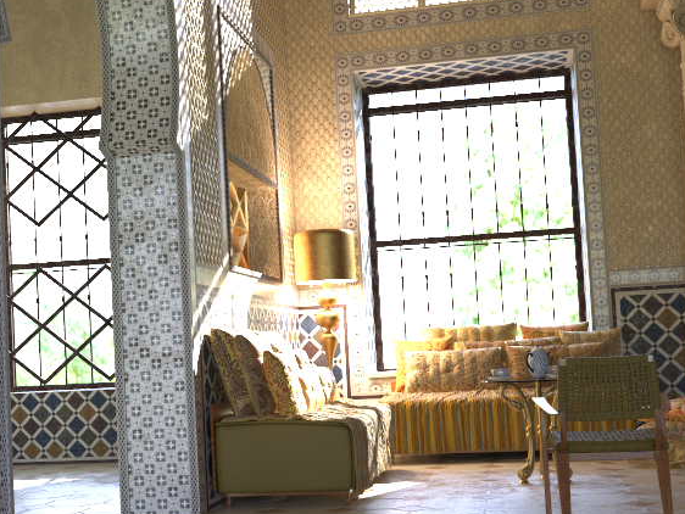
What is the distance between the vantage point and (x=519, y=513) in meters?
8.40

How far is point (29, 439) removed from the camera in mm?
14484

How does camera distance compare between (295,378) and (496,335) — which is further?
(496,335)

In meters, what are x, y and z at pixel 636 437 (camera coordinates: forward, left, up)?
(7.34, -1.98, -1.22)

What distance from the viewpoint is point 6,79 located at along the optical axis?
14.9m

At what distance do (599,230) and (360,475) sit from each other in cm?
569

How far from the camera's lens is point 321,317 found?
13071 millimetres

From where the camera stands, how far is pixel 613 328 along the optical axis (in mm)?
13425

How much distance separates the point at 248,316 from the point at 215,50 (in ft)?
8.96

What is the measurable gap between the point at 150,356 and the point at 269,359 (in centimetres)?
106

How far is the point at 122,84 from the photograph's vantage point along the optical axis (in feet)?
30.6

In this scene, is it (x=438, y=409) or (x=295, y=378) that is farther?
(x=438, y=409)

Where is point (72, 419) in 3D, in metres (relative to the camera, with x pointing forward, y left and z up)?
(14.41, 3.66, -2.21)

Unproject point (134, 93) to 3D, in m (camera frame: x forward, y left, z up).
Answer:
(9.29, 1.80, 1.41)

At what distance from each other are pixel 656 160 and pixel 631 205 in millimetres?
624

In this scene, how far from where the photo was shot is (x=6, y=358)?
567cm

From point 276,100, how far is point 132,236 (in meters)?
4.66

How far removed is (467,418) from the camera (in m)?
12.3

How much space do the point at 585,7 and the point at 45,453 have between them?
30.1ft

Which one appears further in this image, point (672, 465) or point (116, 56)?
point (672, 465)

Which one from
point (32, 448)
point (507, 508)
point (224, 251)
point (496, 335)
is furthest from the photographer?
point (32, 448)

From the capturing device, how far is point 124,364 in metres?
9.16

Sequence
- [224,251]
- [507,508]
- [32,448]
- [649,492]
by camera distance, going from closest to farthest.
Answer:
1. [507,508]
2. [649,492]
3. [224,251]
4. [32,448]
